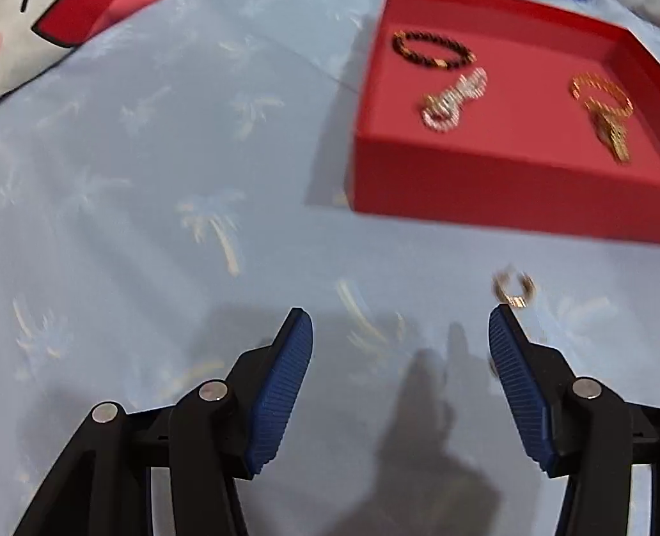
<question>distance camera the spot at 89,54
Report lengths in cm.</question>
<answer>30.6 centimetres</answer>
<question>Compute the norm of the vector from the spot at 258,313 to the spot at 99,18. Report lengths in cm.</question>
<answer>38.1 centimetres</answer>
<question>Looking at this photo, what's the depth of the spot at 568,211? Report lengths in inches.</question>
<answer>6.3 inches</answer>
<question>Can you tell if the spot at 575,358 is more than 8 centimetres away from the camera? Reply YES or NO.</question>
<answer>YES</answer>
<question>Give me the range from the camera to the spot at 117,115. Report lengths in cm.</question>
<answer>24.3 centimetres</answer>
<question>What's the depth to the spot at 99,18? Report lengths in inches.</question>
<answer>12.0 inches</answer>
